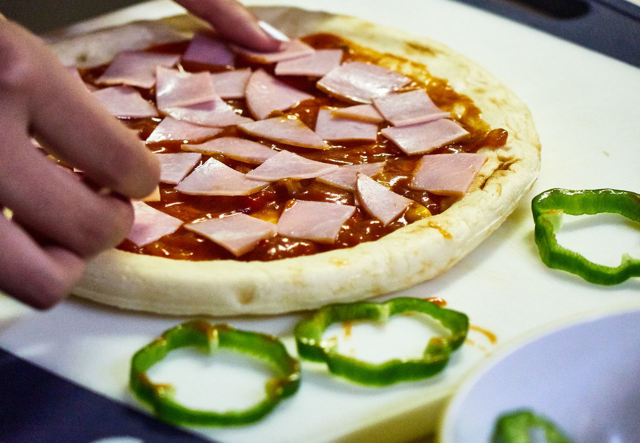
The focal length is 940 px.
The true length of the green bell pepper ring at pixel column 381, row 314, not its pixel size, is 70 millimetres.
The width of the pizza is 209 millimetres.
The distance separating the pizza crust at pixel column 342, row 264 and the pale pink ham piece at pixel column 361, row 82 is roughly 181 millimetres.
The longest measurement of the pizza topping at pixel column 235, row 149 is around 50 millimetres.
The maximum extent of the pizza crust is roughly 212 millimetres.
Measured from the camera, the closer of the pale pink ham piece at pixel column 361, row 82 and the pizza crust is the pizza crust.
